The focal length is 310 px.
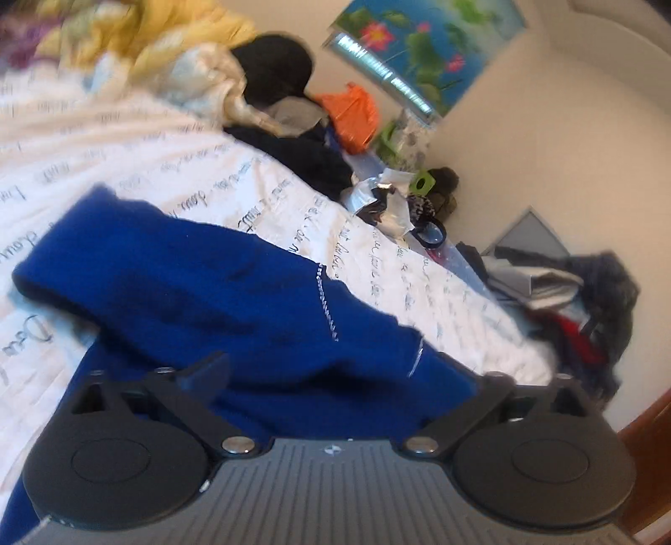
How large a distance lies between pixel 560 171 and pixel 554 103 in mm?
685

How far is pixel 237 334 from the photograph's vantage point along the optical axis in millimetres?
228

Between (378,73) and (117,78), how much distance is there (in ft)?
6.690

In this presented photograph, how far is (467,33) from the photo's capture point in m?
1.672

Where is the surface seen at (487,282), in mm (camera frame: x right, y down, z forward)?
(955, 17, 1741)

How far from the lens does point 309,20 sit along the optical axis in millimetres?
1454

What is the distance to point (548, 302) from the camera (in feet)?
4.436

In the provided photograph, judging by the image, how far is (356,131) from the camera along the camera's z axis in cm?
127.6

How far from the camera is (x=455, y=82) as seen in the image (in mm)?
2023

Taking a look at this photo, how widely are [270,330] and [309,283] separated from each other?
3.86 inches

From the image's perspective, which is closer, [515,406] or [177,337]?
[515,406]

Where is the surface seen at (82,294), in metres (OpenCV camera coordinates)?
(-0.157, 0.010, 0.152)

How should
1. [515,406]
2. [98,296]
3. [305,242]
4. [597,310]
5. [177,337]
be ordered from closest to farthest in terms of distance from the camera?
[515,406] < [98,296] < [177,337] < [305,242] < [597,310]

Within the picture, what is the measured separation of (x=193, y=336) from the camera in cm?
19.9

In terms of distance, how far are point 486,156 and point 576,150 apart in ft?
2.873

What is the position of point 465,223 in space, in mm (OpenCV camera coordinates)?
(1182, -493, 2527)

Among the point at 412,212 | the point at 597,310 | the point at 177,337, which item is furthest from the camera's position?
the point at 597,310

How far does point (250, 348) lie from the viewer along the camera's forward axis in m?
0.227

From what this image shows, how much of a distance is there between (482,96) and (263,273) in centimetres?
281.1

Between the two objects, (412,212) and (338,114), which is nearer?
(412,212)

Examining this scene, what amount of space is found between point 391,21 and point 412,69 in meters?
0.430

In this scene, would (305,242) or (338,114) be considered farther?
(338,114)

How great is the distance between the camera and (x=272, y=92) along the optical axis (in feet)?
2.357
